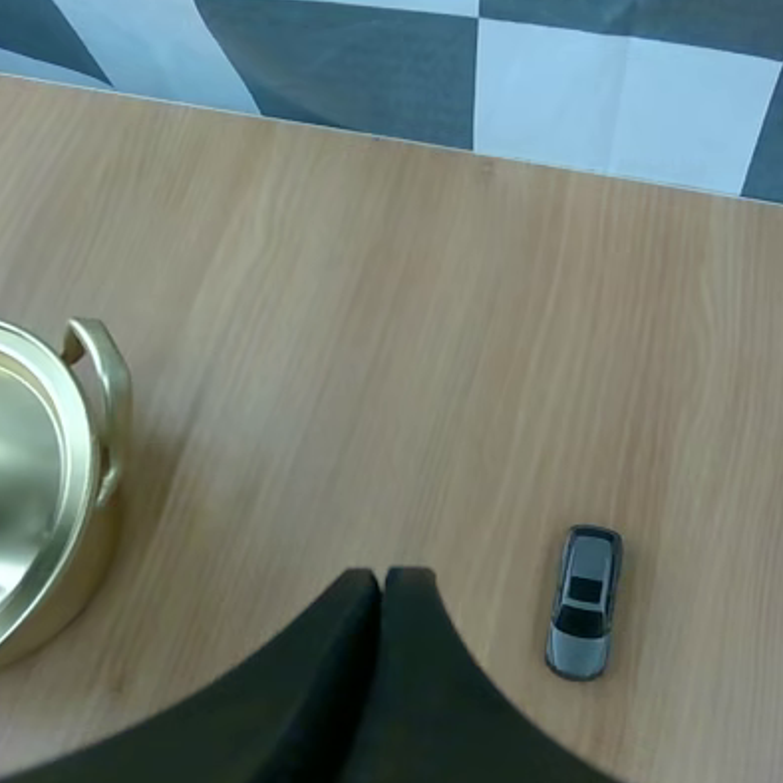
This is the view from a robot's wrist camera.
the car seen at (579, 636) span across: 2.6 cm
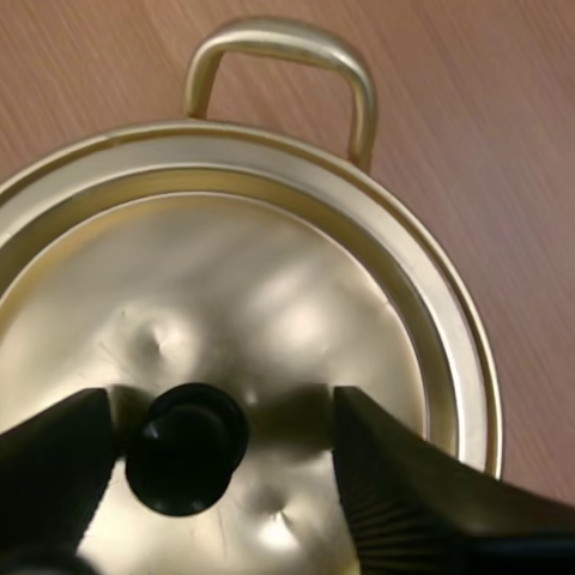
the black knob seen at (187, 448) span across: 2.4 cm
